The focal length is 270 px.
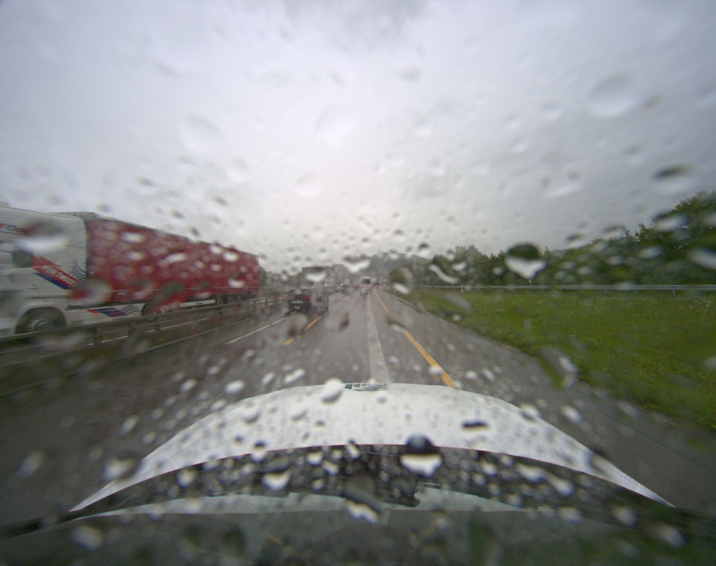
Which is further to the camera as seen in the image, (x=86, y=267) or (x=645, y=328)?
(x=86, y=267)

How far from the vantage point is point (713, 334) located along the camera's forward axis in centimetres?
642

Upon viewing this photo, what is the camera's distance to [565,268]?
100 ft

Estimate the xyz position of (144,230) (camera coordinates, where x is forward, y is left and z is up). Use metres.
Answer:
(11.07, 9.03, 2.08)

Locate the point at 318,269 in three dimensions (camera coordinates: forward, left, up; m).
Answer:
(12.43, 2.05, 0.55)

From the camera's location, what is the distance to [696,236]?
19844 mm

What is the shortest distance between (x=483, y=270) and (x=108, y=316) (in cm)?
4464

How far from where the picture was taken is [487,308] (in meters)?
14.6

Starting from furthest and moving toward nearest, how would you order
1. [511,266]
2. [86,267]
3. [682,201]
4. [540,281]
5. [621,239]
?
[511,266] → [540,281] → [621,239] → [682,201] → [86,267]

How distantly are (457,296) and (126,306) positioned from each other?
2100 centimetres

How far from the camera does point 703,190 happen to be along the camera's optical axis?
20.2 metres

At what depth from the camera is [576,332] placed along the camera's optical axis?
8.00m

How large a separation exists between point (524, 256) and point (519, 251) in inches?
41.4

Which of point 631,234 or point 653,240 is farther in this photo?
point 631,234

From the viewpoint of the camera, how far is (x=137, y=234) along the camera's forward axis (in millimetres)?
10813

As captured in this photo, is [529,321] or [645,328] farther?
[529,321]

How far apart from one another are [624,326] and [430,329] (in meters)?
5.39

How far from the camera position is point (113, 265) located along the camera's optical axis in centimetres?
974

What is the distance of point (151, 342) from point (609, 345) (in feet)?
35.5

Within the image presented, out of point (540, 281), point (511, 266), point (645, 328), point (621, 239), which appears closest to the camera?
point (645, 328)

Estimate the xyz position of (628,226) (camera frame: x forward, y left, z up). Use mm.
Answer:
(23664, -23408, 4782)

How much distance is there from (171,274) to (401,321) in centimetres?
1092

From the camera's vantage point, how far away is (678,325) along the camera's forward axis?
285 inches
